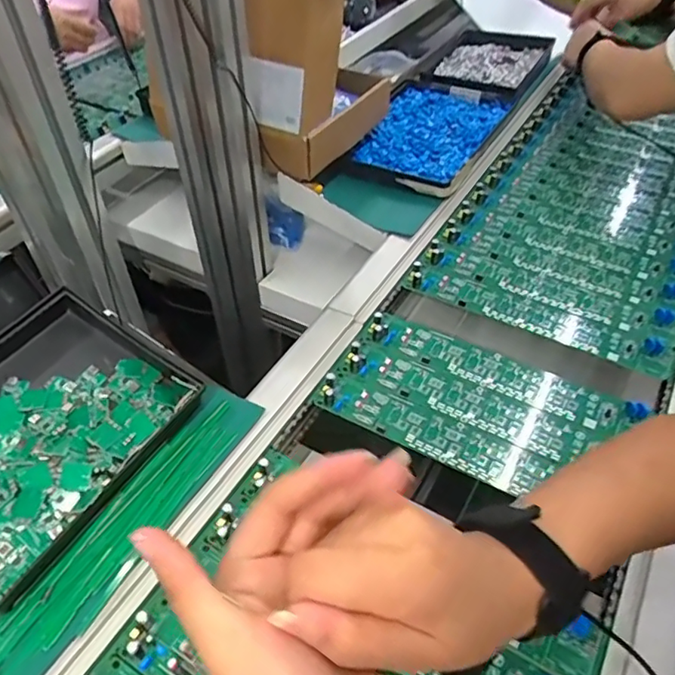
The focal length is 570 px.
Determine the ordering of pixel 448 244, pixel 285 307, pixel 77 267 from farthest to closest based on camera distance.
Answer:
pixel 285 307 → pixel 448 244 → pixel 77 267

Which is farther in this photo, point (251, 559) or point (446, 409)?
point (446, 409)

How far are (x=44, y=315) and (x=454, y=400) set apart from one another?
1.275ft

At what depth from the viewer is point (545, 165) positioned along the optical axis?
831 millimetres

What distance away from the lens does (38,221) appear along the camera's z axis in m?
0.547

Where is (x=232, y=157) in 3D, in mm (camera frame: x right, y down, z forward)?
(-130, -222, 703)

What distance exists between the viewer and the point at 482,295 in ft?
2.066

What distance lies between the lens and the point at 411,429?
50.6cm

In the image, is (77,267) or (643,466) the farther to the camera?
(77,267)

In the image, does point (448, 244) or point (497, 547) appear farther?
point (448, 244)

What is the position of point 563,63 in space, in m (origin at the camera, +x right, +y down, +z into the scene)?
(0.380, -0.460, 0.982)

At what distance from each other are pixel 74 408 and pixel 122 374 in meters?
0.053

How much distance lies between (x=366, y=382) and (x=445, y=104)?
0.580 meters

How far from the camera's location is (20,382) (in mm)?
480

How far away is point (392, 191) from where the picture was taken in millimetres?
765

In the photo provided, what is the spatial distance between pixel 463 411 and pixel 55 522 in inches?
13.76

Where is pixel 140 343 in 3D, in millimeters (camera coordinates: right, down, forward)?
(-187, 6, 530)

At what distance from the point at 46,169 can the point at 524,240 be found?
527 millimetres

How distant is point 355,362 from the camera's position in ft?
1.828

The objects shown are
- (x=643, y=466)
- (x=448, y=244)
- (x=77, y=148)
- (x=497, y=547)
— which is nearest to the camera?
(x=497, y=547)

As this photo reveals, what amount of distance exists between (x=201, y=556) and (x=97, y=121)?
81.3 centimetres

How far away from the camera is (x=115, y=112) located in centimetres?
98.7

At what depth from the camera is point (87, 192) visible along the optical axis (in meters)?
0.507
